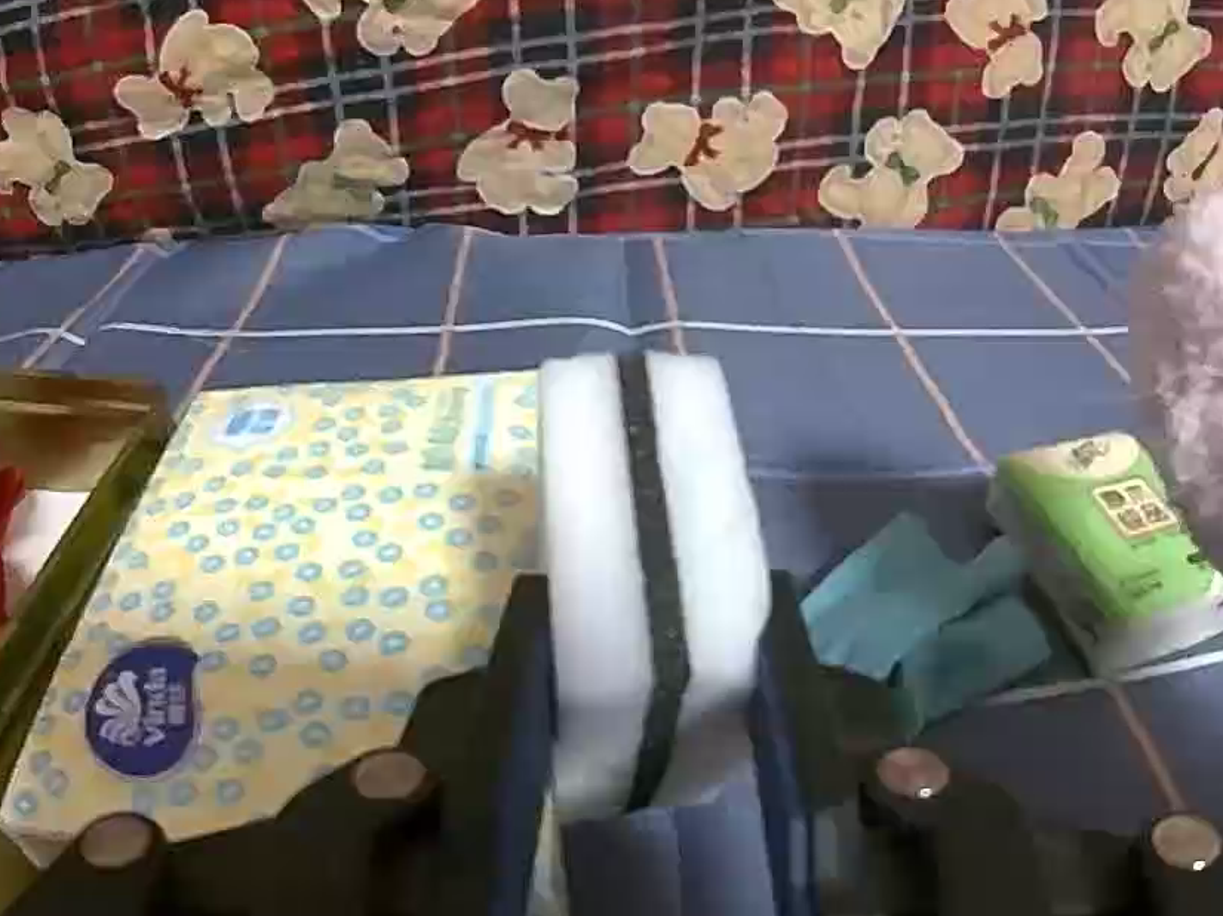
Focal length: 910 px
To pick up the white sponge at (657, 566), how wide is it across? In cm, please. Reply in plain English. To grasp the white sponge at (657, 566), the gripper must open about 2.7 centimetres.
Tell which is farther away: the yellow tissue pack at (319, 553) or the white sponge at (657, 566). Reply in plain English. Looking at the yellow tissue pack at (319, 553) and the white sponge at (657, 566), the one further back is the yellow tissue pack.
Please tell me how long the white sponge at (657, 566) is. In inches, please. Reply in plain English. A ruler laid along the white sponge at (657, 566) would read about 2.5 inches.
